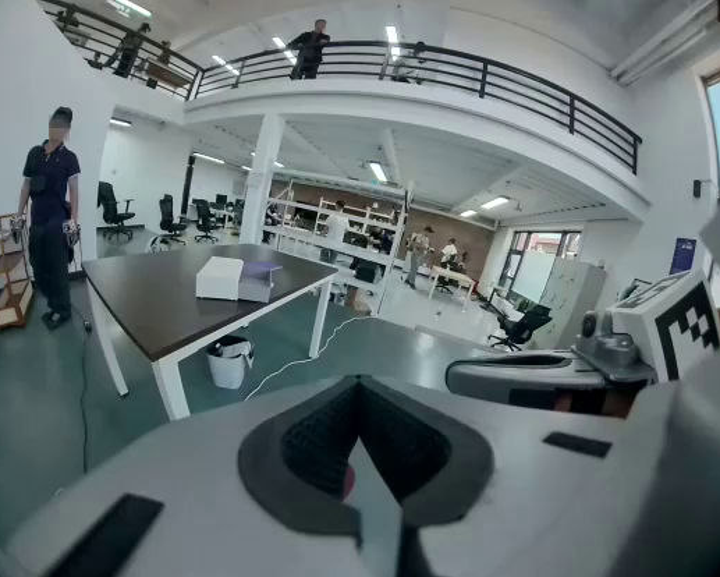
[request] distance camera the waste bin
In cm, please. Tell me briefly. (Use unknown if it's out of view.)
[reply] Approximately 106 cm.
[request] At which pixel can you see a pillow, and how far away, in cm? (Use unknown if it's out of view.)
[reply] unknown
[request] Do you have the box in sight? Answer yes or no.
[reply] Yes.
